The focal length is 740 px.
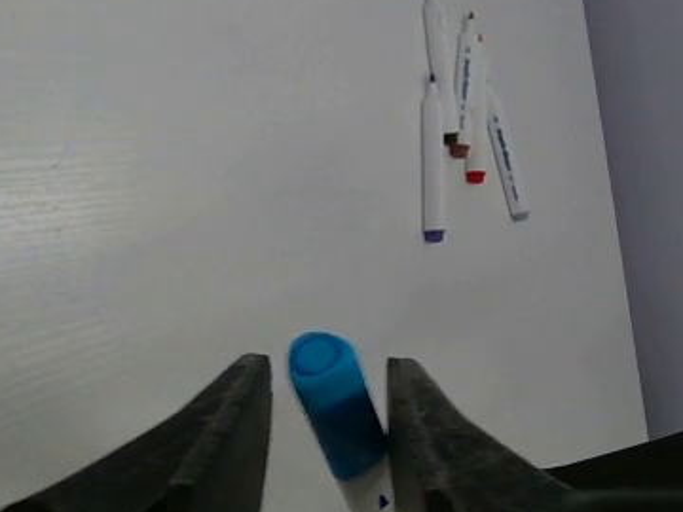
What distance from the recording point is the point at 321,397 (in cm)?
12.3

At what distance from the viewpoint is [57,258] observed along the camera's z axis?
29.2 cm

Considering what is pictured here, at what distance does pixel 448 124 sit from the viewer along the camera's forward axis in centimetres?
49.5

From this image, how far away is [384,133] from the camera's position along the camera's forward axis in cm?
45.3

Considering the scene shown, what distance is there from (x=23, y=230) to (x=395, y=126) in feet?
0.81

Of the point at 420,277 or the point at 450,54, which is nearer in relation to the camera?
the point at 420,277

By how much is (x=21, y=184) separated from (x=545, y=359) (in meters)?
0.42

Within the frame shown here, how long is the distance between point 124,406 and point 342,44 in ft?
0.79

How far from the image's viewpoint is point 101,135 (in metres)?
0.31

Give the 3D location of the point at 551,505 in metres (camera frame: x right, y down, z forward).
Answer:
(0.021, 0.025, 0.074)

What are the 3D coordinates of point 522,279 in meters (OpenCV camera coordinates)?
(0.138, 0.018, 0.561)

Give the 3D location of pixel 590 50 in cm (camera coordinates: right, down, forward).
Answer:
(24.8, -20.4, 73.8)

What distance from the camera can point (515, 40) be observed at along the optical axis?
587 millimetres

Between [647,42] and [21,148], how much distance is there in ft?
2.00

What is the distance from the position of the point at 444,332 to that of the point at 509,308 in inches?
3.35

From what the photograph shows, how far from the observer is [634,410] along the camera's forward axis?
704mm

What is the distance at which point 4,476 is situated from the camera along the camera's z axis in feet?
0.88

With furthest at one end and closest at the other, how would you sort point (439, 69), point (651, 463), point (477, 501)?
point (439, 69) > point (651, 463) > point (477, 501)

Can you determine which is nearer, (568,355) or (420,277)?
(420,277)

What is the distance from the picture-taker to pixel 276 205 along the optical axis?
0.38 meters

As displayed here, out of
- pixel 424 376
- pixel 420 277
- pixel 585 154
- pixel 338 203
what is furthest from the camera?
pixel 585 154

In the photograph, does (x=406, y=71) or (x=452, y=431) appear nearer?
(x=452, y=431)

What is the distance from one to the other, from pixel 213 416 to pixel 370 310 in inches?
12.74
